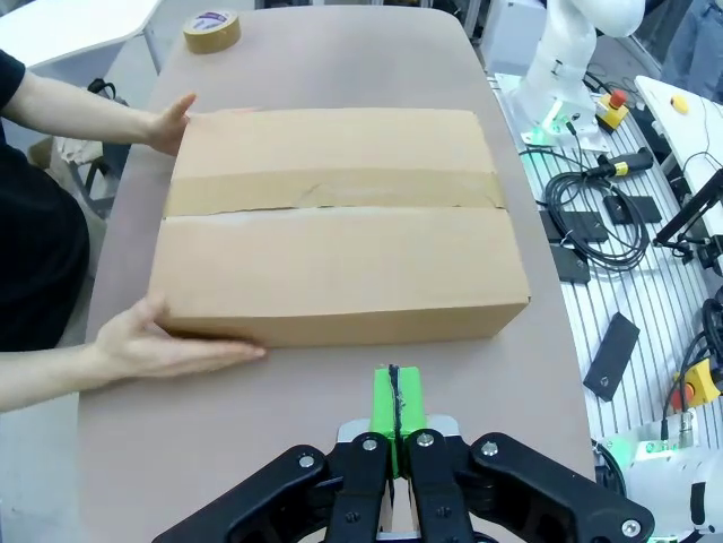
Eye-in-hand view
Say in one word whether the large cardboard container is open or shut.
Shut
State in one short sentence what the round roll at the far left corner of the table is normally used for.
It is normally used for sealing or sticking things together.
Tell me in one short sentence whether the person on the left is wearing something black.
Yes, the person on the left is wearing black clothing.
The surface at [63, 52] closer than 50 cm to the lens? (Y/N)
N.
